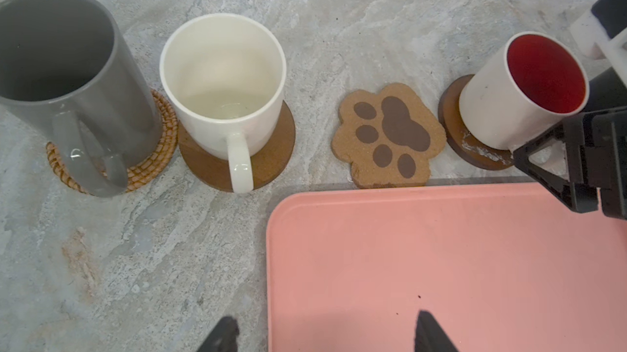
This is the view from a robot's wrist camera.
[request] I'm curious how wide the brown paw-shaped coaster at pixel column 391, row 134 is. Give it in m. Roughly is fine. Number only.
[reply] 0.12
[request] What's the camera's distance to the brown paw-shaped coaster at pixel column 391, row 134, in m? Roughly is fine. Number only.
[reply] 0.34
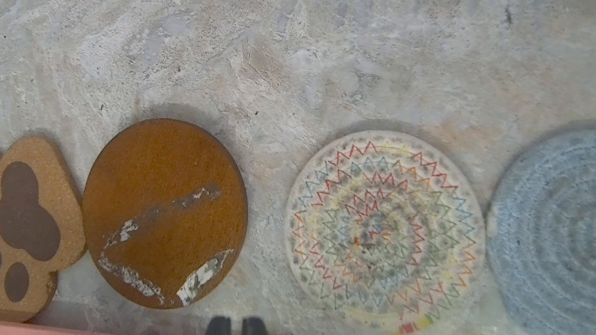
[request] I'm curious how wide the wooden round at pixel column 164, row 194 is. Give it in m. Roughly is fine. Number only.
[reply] 0.11
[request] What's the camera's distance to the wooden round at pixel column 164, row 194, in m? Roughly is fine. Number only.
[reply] 0.26
